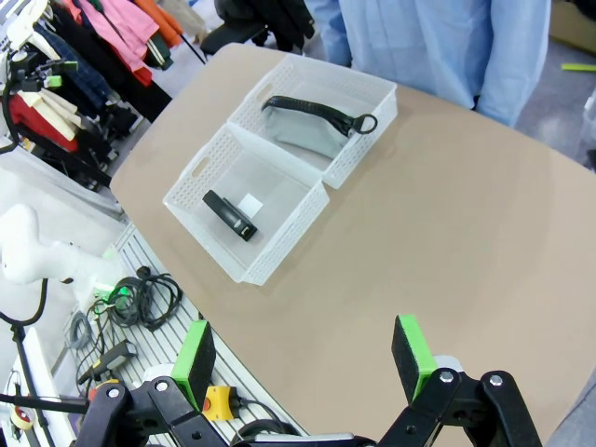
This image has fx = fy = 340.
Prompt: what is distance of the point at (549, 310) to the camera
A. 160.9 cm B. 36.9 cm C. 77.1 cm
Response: B

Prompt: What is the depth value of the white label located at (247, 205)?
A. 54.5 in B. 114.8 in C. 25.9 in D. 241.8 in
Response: C

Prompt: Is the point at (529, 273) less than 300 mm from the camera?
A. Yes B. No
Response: B

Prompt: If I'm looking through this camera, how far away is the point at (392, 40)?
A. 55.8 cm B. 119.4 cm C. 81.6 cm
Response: A

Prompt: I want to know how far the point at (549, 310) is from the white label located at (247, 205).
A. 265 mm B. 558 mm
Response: B

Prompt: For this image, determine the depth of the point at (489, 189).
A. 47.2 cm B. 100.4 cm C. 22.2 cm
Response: A

